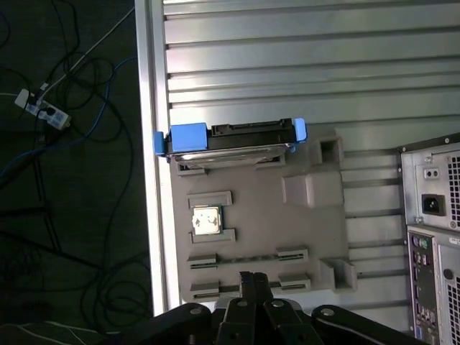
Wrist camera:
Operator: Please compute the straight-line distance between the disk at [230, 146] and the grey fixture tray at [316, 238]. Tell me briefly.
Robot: Just about 0.208 m.
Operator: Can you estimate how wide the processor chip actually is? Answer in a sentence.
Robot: My estimate is 0.036 m.
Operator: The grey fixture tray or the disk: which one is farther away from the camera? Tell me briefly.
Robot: The grey fixture tray, I'd say.
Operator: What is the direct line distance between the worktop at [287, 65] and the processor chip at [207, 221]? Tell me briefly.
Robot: About 0.228 m.
